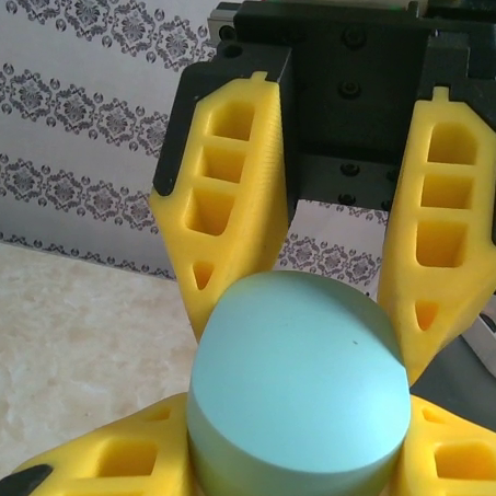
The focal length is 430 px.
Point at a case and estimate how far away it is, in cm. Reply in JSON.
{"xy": [297, 392], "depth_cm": 6.9}
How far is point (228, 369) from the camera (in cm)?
7.3
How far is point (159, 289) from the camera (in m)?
0.676
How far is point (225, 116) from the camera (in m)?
0.110
